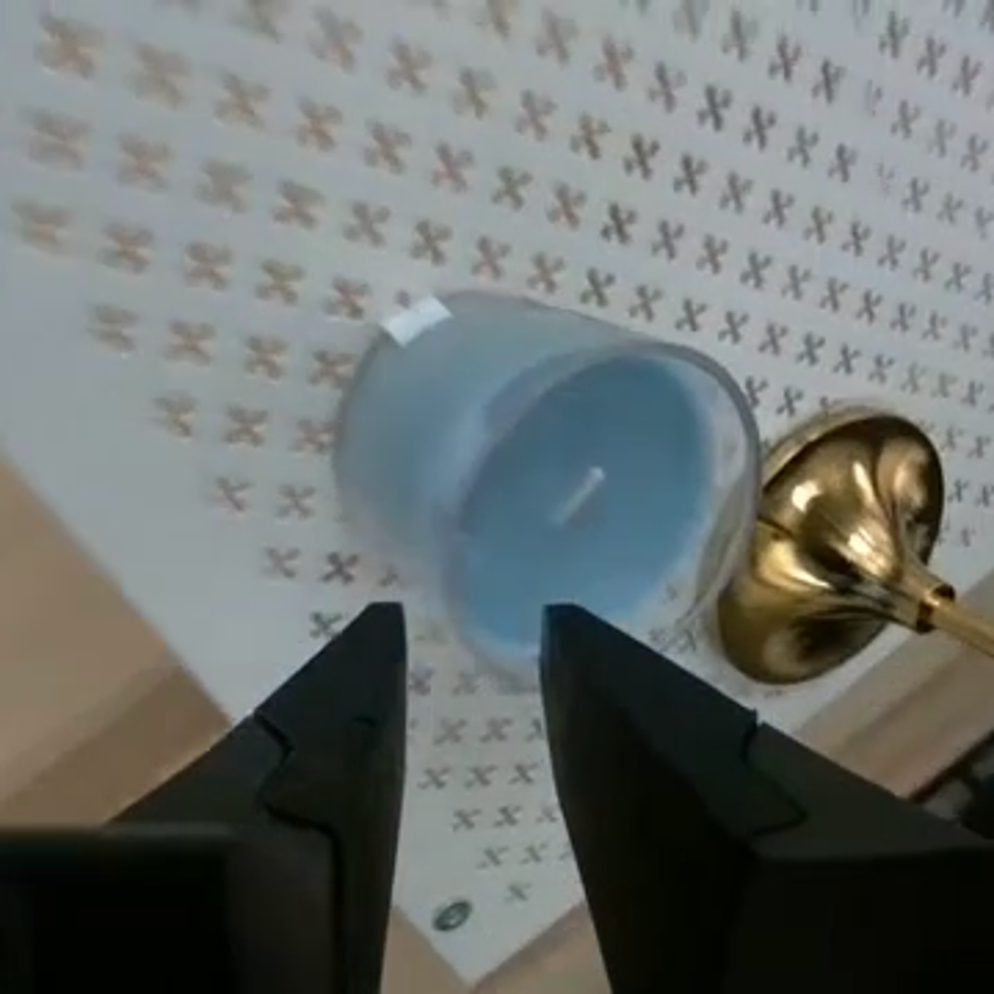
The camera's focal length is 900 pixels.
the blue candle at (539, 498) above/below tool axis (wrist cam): 0.6 inches up
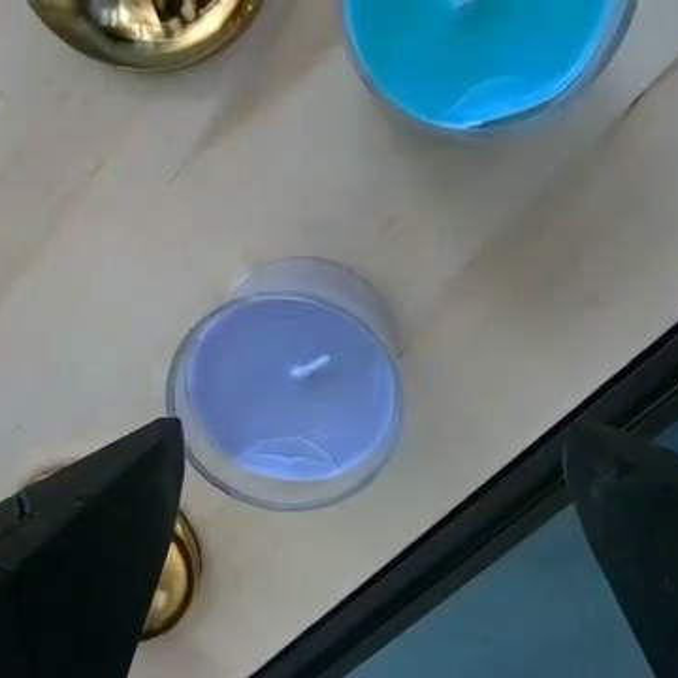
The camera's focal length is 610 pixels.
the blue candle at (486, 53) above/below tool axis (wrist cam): 2.7 inches up
